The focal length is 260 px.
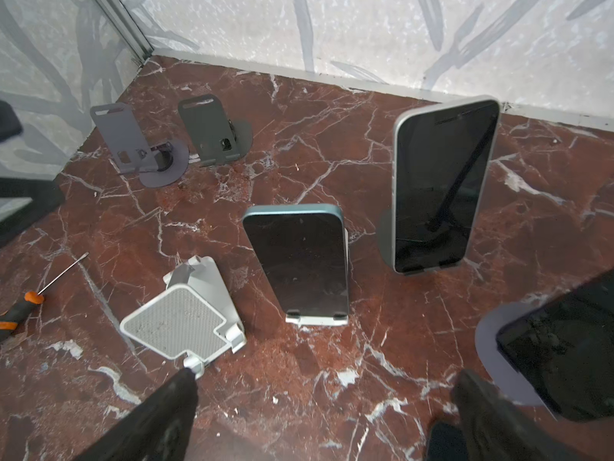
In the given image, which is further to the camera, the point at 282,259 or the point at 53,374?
the point at 53,374

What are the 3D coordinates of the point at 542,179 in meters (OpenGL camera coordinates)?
(0.289, 0.058, -0.298)

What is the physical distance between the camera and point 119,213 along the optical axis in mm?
405

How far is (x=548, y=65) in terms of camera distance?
31.3 centimetres

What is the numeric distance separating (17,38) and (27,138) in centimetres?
14.3

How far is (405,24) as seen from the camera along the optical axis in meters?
0.347

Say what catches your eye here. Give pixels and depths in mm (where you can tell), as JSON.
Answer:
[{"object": "dark phone", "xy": [609, 331], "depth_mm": 149}, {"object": "silver phone", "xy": [441, 184], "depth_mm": 195}, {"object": "gray stand", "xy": [385, 235]}, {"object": "round-based stand", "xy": [490, 347]}, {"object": "teal phone", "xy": [301, 263], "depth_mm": 207}, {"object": "white stand", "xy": [316, 319], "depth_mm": 281}]

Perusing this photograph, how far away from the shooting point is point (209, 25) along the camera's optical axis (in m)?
0.485

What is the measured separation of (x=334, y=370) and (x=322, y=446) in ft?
0.204

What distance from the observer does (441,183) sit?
19.5cm

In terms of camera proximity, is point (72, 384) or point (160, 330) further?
point (72, 384)

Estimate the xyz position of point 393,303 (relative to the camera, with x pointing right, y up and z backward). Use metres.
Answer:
(0.097, -0.075, -0.280)

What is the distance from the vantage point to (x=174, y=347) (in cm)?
26.0

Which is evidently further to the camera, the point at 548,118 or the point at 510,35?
the point at 548,118

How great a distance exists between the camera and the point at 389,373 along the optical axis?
0.257 meters

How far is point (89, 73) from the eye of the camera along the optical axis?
1.750ft

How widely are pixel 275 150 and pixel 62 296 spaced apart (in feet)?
1.123

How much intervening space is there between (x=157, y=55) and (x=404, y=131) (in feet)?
1.929
